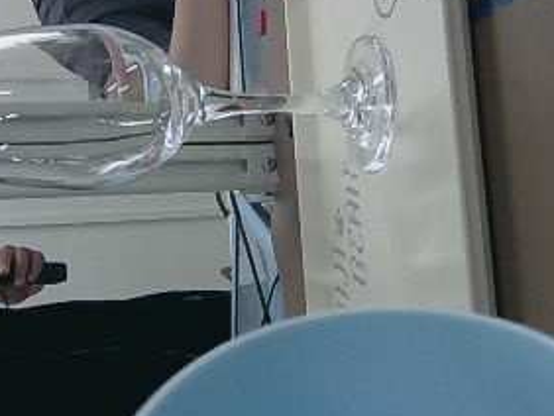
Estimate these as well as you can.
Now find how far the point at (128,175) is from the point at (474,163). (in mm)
About 167 mm
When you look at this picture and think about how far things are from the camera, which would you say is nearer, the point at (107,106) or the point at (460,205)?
The point at (460,205)
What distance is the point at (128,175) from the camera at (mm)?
About 429 mm
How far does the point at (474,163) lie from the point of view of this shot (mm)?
About 345 mm
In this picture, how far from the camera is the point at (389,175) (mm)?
About 445 mm
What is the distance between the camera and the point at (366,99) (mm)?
About 456 mm
